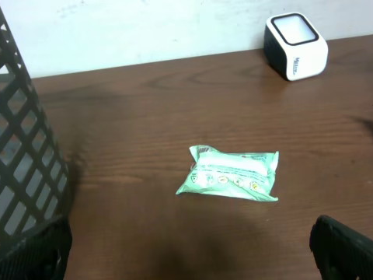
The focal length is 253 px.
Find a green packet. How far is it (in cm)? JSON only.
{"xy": [230, 173], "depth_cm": 31.8}
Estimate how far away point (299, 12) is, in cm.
55.4
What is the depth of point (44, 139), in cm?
25.1
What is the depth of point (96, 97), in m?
0.509
